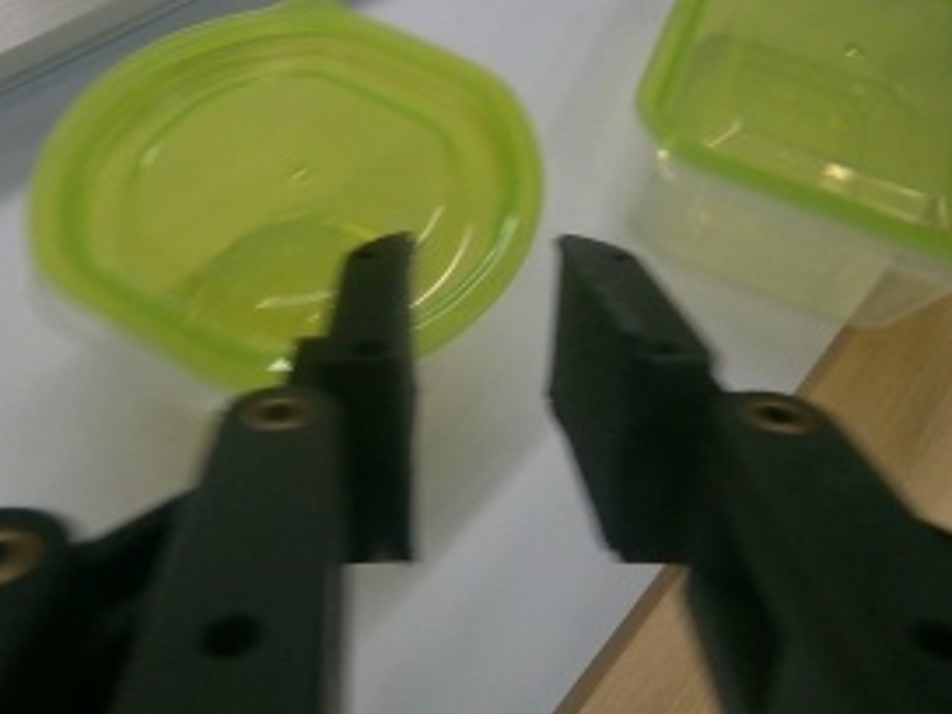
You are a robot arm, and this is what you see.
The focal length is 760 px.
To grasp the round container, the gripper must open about 10.4 centimeters.
